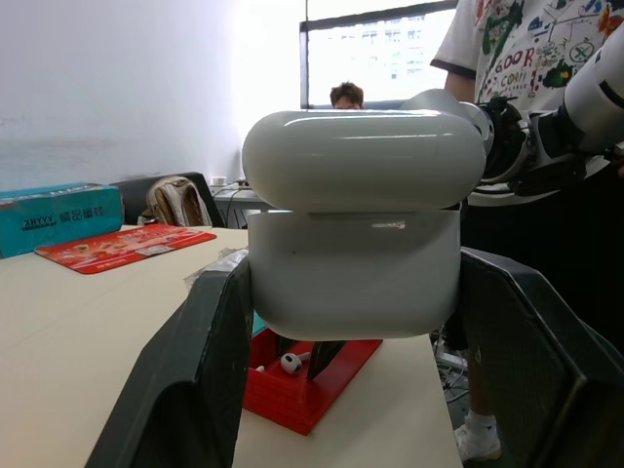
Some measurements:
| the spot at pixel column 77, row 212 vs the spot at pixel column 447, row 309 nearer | the spot at pixel column 447, row 309 |
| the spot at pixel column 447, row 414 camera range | 28.2cm |
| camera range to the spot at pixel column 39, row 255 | 71.2cm |
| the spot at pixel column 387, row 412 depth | 28.6cm |
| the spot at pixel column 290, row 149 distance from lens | 7.5cm |
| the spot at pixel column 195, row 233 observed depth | 83.8cm |
